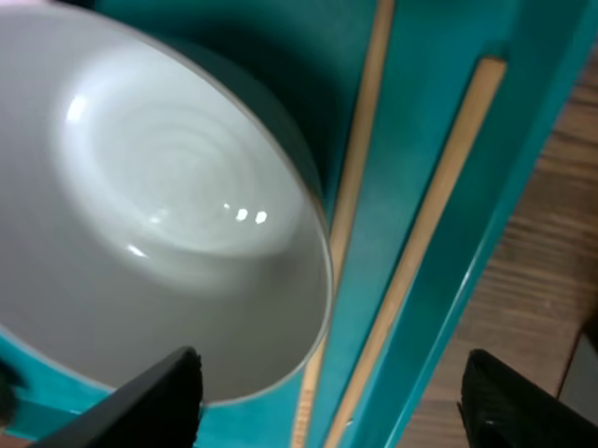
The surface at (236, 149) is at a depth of 0.134 m.
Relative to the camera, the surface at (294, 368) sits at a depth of 0.120 m.
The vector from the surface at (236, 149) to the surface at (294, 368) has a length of 0.071 m.
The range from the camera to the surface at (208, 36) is 0.122 m.
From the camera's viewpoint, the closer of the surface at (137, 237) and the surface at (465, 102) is the surface at (465, 102).
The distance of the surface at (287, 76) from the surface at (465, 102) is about 0.053 m.
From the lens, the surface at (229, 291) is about 0.164 m away.
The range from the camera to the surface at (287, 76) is 0.122 m.
